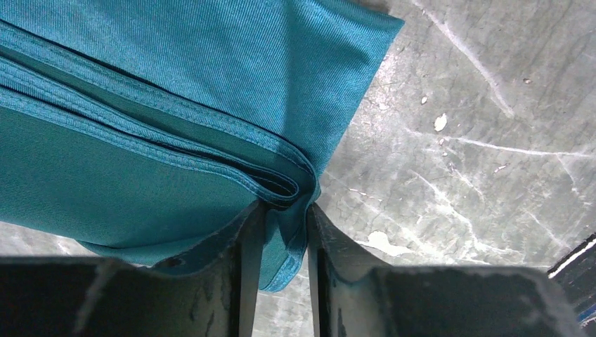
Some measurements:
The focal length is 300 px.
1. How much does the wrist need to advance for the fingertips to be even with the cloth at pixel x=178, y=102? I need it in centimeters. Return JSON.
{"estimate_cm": 2.0}
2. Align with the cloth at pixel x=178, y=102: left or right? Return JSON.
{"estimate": "left"}
